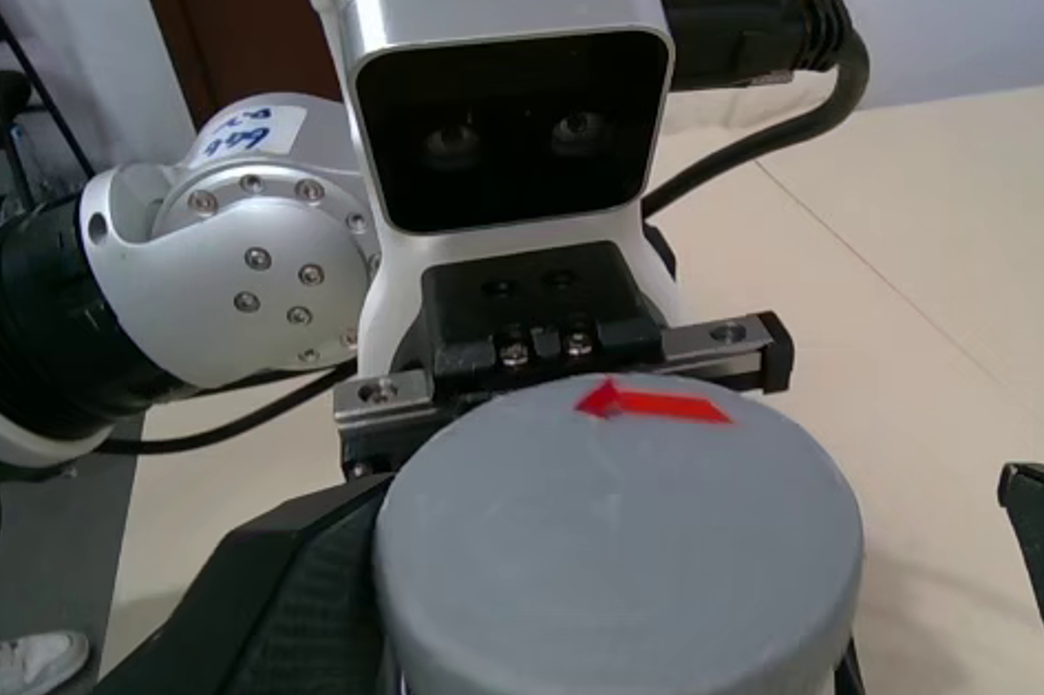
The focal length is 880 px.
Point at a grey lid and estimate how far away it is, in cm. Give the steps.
Position in the image: (616, 590)
Edge pixels: (376, 570), (859, 570)
Apparent span = 859 − 376 = 483 px
True span ≈ 4.6 cm
Depth = focal length × true span ÷ apparent span = 880 × 4.6 ÷ 483 = 8.4 cm
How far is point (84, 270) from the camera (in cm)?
20.3
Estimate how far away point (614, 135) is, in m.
0.13
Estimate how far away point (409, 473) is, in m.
0.09
